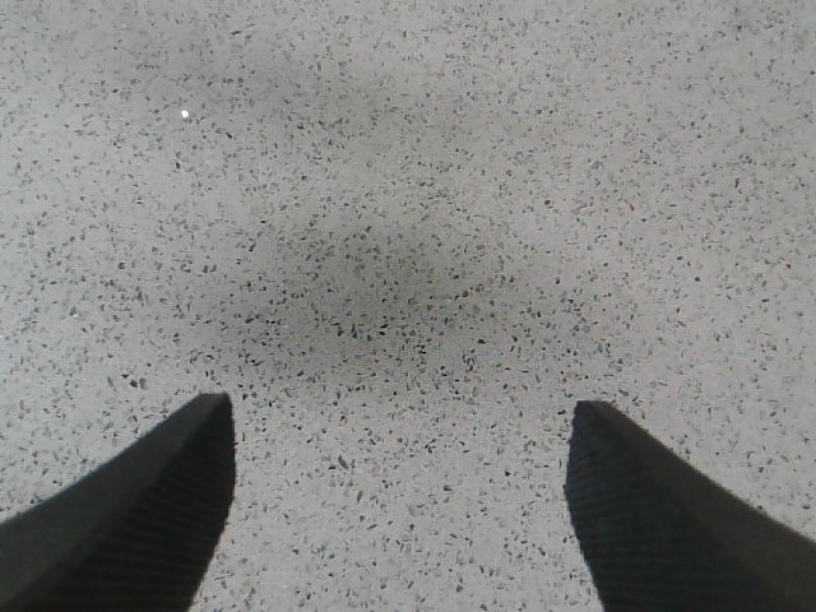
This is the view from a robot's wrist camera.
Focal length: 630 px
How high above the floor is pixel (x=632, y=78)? 0.0 centimetres
